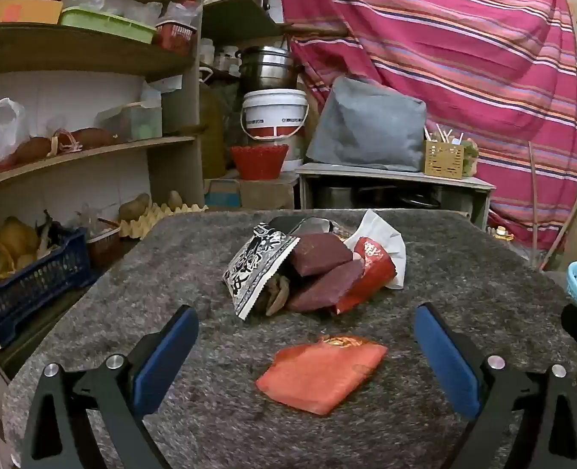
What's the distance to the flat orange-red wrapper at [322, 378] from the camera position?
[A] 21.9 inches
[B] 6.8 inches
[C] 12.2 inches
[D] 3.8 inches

B

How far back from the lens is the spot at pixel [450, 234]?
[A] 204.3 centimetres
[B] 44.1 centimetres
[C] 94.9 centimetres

B

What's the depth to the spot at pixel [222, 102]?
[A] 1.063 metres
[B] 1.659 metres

A

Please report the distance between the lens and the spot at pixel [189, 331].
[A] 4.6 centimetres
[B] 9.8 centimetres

B

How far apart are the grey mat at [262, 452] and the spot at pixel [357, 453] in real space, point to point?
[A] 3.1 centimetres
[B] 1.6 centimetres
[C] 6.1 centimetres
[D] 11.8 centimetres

C

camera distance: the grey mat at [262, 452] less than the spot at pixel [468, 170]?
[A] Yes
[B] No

A

